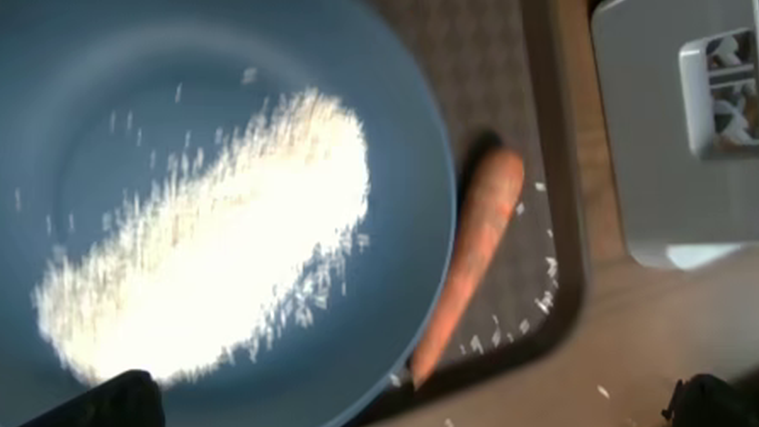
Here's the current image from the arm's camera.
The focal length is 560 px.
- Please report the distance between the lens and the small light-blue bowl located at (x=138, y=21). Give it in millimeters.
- 228 millimeters
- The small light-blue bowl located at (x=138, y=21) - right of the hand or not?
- no
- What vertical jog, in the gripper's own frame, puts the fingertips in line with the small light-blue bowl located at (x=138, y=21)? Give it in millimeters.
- 42 millimeters up
